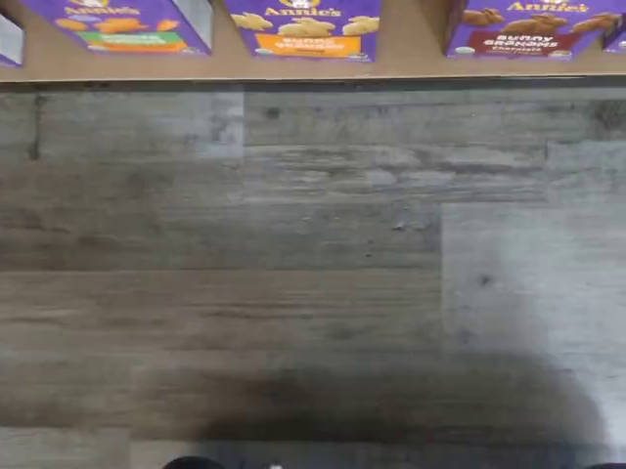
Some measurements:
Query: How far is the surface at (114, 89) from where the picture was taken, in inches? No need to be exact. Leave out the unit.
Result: 30
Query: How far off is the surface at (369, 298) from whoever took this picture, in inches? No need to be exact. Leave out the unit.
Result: 29
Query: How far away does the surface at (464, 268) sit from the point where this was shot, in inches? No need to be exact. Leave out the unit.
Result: 28
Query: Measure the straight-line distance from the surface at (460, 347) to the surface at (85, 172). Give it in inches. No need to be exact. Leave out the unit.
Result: 20
